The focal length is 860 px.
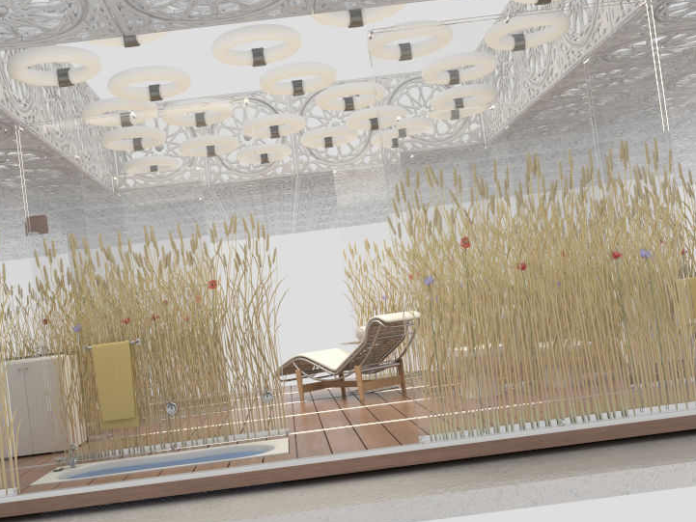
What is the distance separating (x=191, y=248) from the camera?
650 centimetres

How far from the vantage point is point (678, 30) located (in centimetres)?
712

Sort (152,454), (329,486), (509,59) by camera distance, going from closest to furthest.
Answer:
(329,486), (509,59), (152,454)

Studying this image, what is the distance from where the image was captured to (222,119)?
21.6 ft

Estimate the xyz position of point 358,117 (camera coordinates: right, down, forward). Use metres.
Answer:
(0.11, -1.61, 9.69)

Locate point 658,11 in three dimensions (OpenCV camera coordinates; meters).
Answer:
(2.30, -1.85, 6.59)

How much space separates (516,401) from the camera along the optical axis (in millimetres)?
5337

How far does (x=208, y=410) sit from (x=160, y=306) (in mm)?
872

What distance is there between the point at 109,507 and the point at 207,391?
4.48 feet

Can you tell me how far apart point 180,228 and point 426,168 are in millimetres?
2110

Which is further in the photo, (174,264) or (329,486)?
(174,264)

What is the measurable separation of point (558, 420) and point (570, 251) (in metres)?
1.05

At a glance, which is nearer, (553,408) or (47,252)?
(553,408)

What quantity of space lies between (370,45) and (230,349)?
2.49 meters

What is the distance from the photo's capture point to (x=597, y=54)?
5.53 metres

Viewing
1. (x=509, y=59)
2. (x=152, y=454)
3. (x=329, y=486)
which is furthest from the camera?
(x=152, y=454)

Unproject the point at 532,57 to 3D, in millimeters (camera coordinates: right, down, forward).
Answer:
(1151, -1274, 5500)

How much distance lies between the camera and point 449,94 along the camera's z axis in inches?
214

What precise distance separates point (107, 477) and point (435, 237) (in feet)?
8.54

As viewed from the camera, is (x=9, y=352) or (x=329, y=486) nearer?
(x=329, y=486)

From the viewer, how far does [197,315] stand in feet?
21.2

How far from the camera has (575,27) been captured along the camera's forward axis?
5537 mm

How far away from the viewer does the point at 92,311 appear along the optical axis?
21.0 ft
